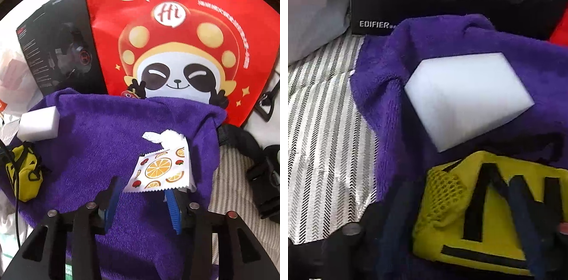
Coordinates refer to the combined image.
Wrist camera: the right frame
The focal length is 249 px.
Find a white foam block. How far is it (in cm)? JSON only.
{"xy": [467, 100], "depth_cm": 14.6}
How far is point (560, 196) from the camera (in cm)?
14.3
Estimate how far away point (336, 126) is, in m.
0.169
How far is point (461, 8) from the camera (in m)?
0.215
